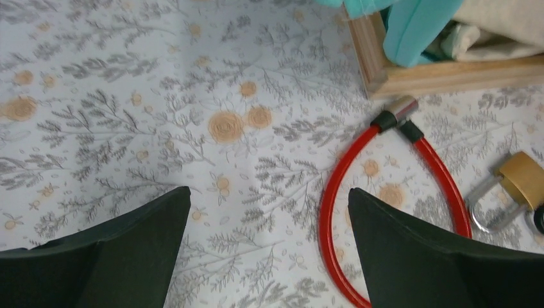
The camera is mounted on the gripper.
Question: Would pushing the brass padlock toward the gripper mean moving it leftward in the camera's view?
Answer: yes

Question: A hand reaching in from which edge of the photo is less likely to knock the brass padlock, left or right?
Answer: left

